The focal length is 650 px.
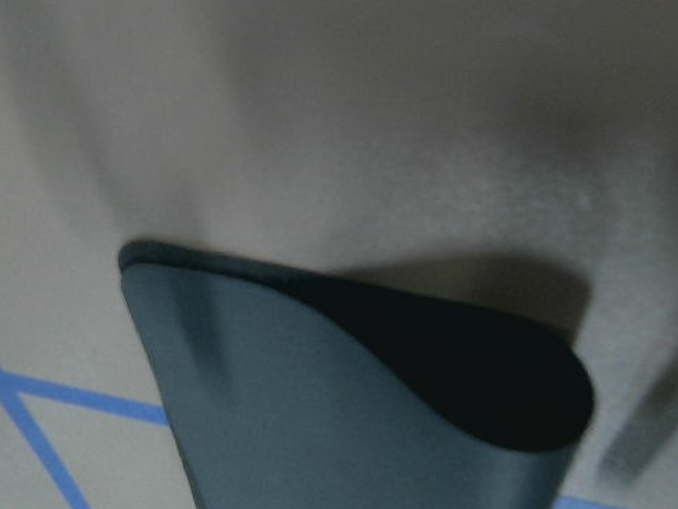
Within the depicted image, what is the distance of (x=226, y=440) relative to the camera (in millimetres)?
175

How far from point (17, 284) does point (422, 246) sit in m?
0.10

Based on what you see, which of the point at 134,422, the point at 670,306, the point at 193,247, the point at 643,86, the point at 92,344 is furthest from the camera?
the point at 134,422

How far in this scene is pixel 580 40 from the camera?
82mm

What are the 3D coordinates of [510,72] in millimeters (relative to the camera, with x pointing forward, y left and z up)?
(88, -23, 25)

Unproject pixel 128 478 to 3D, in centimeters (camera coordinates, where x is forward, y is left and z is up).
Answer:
(22.4, 7.1, -7.6)

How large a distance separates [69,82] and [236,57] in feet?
0.11

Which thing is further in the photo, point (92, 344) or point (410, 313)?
point (92, 344)

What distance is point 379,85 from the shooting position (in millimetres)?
95

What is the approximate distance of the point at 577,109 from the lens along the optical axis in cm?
8.9

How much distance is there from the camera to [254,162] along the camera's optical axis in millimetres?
112

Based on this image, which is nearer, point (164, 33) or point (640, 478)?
point (164, 33)

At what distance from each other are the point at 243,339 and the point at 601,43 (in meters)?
0.09

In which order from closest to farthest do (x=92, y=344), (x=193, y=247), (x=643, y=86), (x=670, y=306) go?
(x=643, y=86), (x=670, y=306), (x=193, y=247), (x=92, y=344)

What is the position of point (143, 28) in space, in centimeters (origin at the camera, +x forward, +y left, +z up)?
(9.9, 3.0, 3.5)

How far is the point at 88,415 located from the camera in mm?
200

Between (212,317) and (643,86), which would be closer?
(643,86)

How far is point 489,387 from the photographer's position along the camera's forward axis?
0.400ft

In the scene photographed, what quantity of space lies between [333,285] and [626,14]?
0.240 feet

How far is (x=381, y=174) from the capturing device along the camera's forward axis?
10.6 centimetres

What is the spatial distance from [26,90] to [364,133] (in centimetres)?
6.2

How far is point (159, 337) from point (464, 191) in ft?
0.28

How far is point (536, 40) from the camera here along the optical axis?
0.08 m
